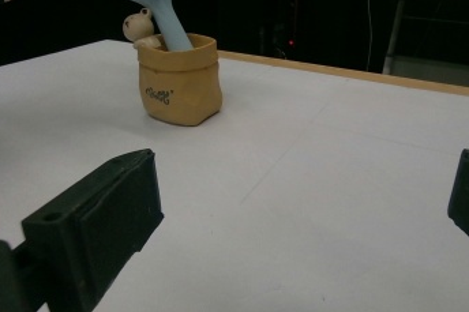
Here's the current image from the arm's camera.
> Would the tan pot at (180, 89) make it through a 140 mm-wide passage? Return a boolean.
True
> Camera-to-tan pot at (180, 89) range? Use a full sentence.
The range from the camera to the tan pot at (180, 89) is 279 mm.
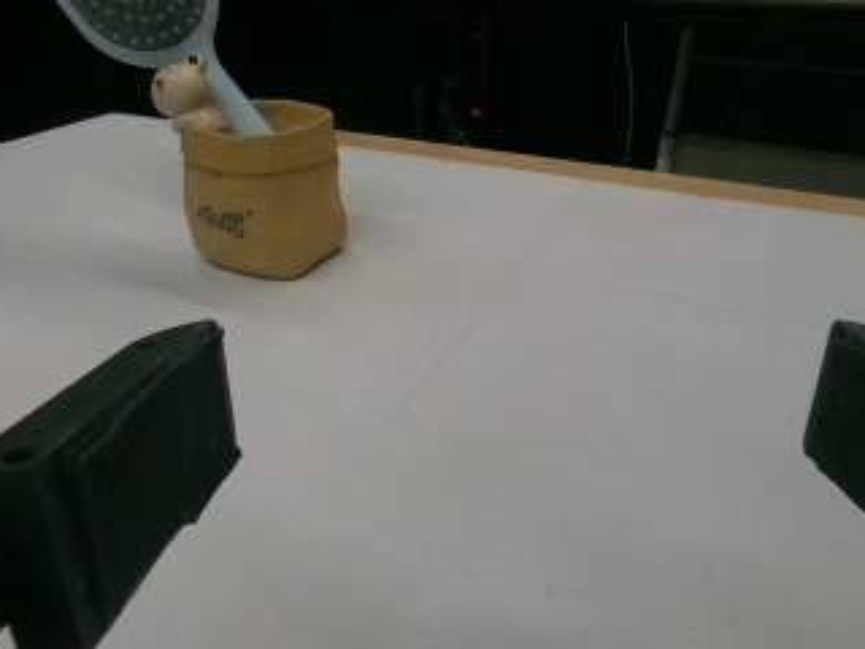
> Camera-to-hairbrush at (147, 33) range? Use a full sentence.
The range from the camera to the hairbrush at (147, 33) is 282 mm.
